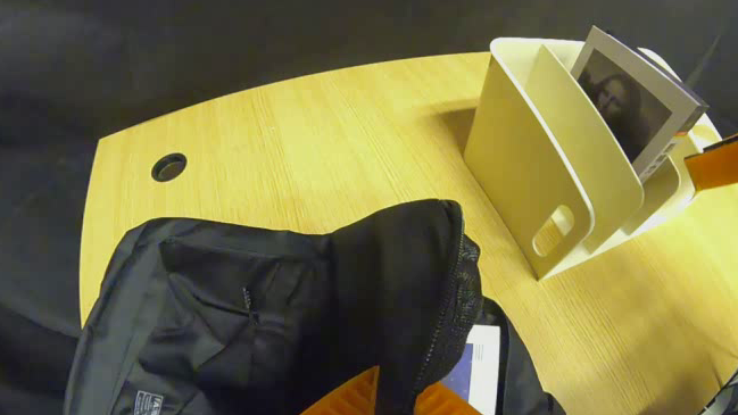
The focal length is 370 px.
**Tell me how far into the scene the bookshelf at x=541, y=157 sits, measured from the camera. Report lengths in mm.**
Around 322 mm.

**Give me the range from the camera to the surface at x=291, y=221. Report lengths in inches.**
The depth is 17.3 in.

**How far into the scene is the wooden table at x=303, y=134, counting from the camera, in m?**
The camera is 0.530 m from the wooden table at x=303, y=134.

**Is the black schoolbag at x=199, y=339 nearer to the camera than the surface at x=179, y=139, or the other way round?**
Should be the black schoolbag at x=199, y=339.

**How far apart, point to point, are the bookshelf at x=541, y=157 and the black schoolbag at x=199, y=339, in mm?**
My estimate is 386 mm.

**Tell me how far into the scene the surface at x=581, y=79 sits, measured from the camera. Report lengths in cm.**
Maybe 34.9 cm.

